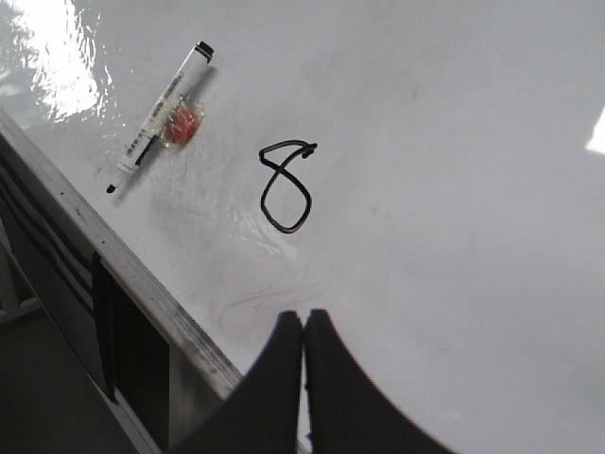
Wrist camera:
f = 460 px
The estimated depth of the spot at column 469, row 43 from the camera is 29 centimeters.
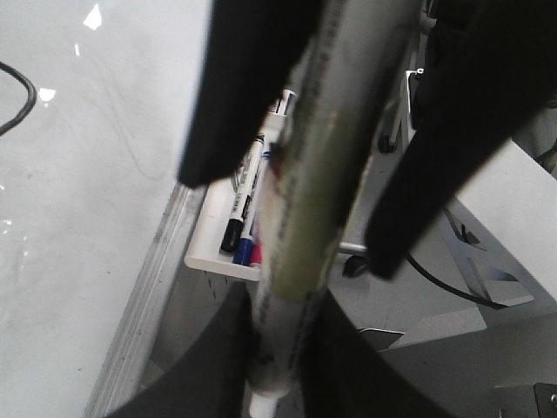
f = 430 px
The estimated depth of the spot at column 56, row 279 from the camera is 20 centimeters.
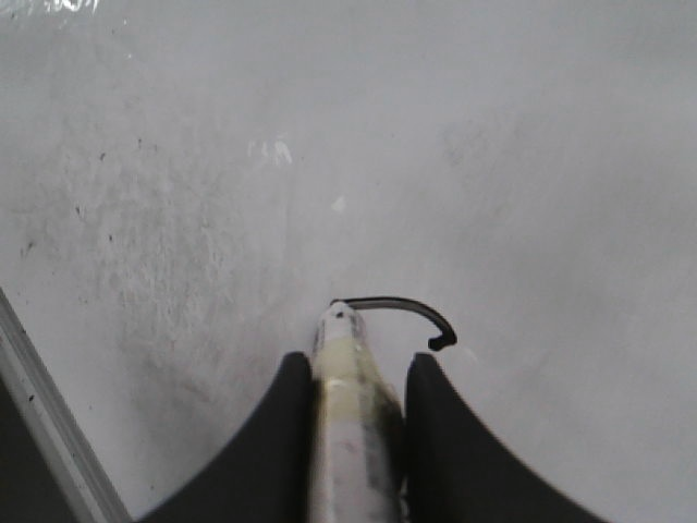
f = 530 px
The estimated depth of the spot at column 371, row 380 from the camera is 10 centimeters.
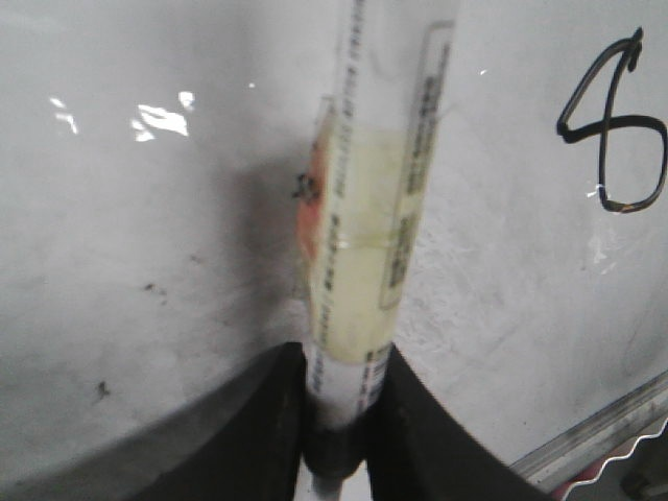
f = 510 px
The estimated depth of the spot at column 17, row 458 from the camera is 10 centimeters.
